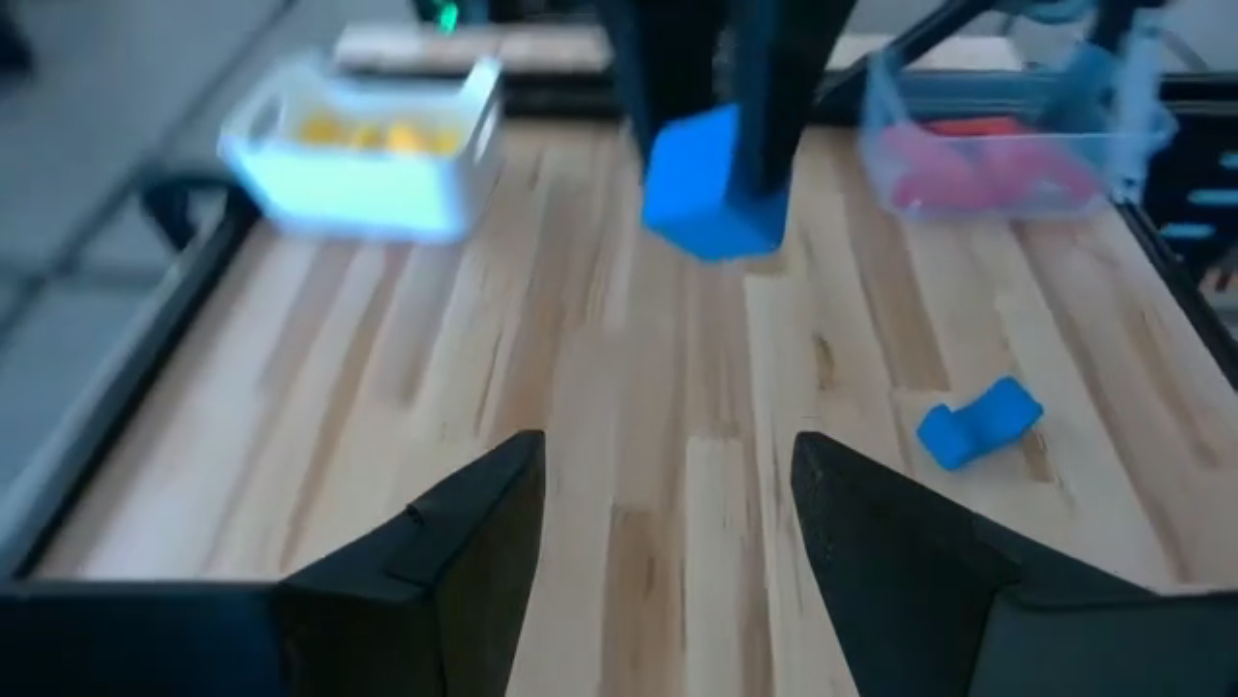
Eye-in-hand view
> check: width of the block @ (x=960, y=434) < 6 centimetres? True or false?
True
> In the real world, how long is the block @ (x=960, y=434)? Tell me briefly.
I'd guess 6.7 centimetres.
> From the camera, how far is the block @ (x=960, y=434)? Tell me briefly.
Depth: 36.1 centimetres.
